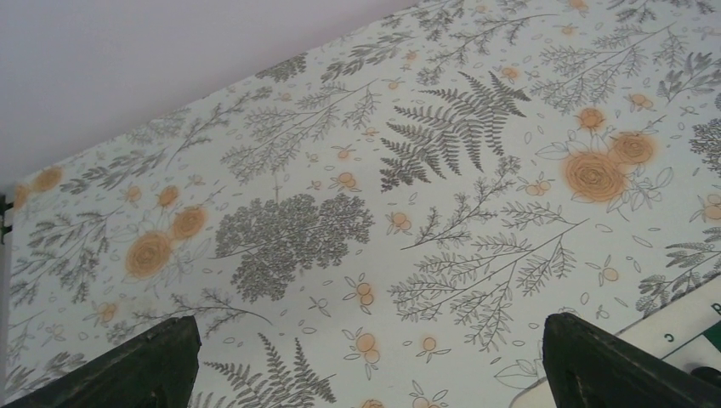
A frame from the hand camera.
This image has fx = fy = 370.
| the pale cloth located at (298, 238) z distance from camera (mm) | 294 |
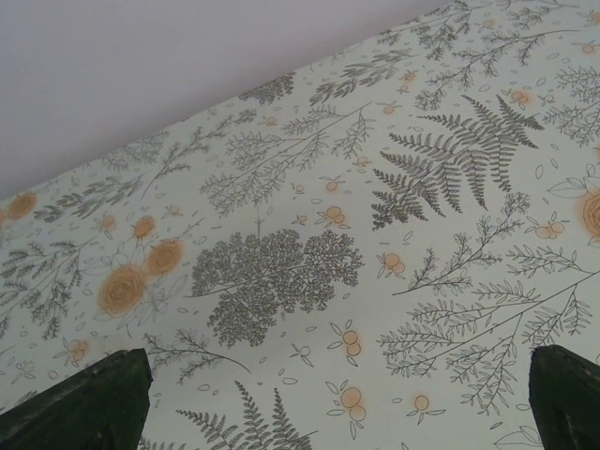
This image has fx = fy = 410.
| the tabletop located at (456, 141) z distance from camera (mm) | 316 |
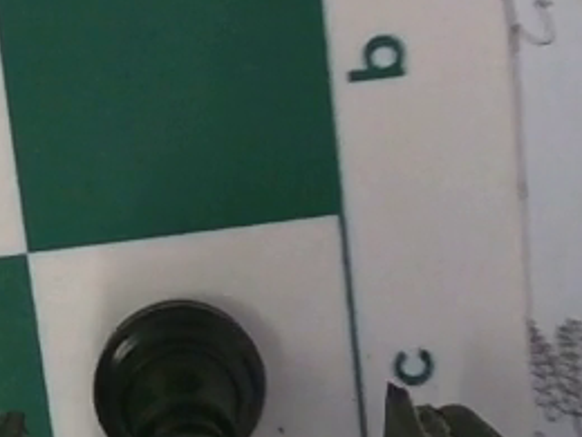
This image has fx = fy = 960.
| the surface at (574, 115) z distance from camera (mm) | 119 |
